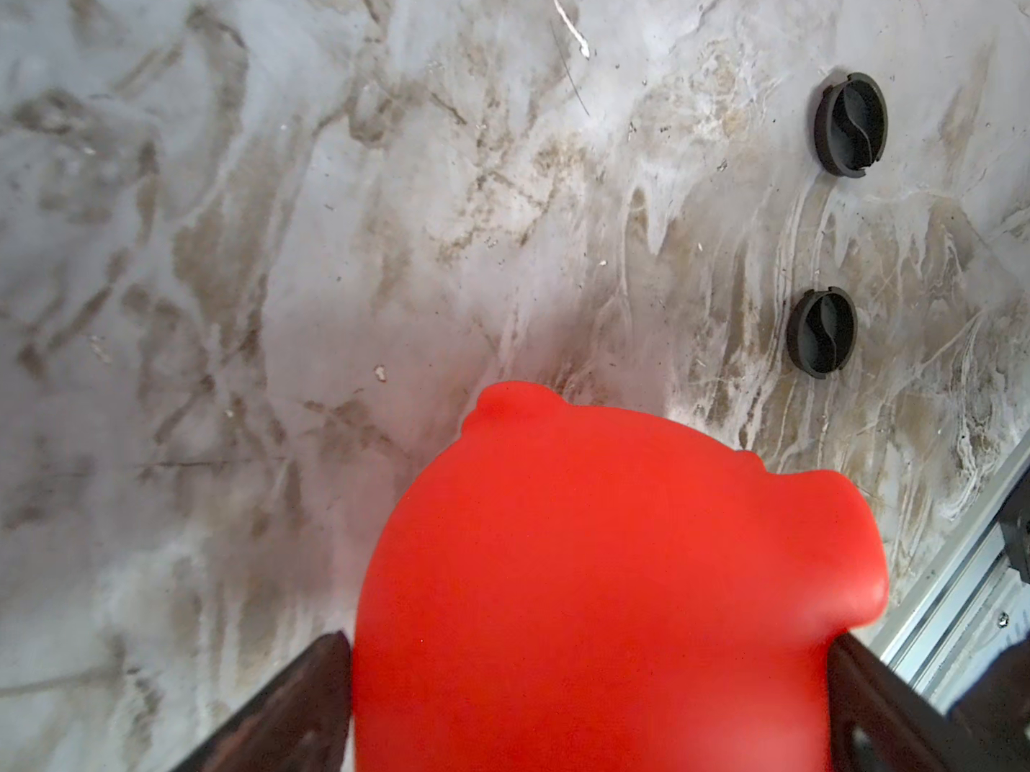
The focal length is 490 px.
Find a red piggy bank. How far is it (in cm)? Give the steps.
Position in the image: (613, 590)
Edge pixels: (363, 589), (887, 589)
Apparent span = 887 - 363 = 524 px
True span: about 9.1 cm
Depth = focal length * true span / apparent span = 490 * 9.1 / 524 = 8.5 cm
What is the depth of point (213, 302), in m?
0.117
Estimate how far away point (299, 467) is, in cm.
13.1
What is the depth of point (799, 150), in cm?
19.0
